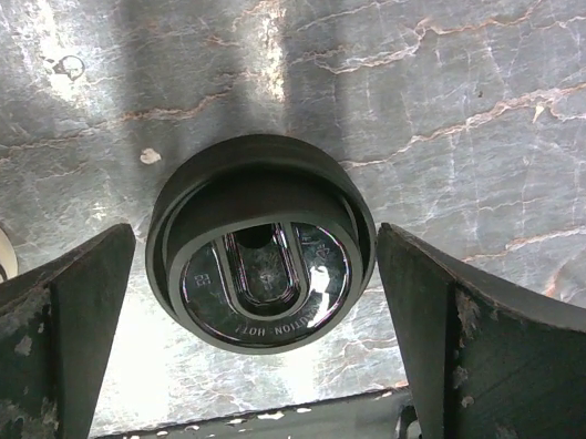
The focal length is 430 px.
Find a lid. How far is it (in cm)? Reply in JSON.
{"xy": [260, 243], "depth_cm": 15.3}
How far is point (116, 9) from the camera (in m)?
0.142
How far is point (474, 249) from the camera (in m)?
0.203
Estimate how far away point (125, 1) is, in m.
0.141
